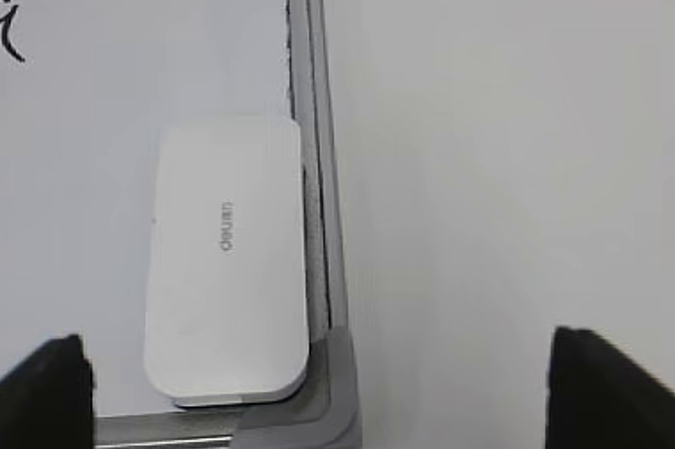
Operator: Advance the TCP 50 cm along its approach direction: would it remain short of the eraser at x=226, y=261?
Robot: No
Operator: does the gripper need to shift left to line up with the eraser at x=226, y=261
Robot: Yes
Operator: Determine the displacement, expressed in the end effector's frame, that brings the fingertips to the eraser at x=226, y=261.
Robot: 3.1 cm to the left / 8.5 cm down / 20.0 cm forward
